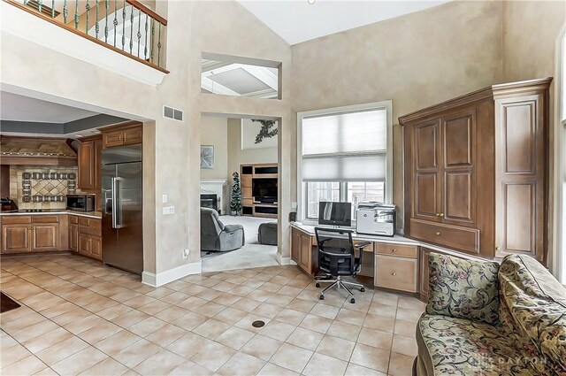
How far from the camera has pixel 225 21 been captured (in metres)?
4.42

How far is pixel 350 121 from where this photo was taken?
4469 mm

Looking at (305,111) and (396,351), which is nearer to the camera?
(396,351)

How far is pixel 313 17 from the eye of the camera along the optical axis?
4289 millimetres

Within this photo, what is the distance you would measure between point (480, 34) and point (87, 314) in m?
6.11

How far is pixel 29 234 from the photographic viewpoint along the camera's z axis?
5203 mm

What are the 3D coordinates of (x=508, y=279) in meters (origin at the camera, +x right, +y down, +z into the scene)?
(1.57, 0.63, 1.81)

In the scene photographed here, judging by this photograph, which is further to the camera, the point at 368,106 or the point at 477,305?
the point at 368,106

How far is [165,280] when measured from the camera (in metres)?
3.93

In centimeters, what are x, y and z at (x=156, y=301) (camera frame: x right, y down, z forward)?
(-163, 146, 335)

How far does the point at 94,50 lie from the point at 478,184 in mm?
4427

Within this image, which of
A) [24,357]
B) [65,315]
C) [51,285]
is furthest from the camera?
[51,285]

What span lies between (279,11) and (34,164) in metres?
5.94

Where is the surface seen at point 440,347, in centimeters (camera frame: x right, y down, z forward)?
(98, 98, 161)

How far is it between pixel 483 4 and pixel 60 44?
5115 mm

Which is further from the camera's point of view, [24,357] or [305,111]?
[305,111]

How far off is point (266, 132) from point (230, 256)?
6.88m

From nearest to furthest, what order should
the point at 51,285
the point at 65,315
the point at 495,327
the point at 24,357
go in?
1. the point at 495,327
2. the point at 24,357
3. the point at 65,315
4. the point at 51,285

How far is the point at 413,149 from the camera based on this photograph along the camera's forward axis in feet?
11.9

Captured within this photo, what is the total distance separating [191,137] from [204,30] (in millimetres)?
1787

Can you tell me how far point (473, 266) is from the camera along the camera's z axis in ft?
6.71

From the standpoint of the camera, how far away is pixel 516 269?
1.81 metres

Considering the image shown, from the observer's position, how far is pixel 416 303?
3.31m
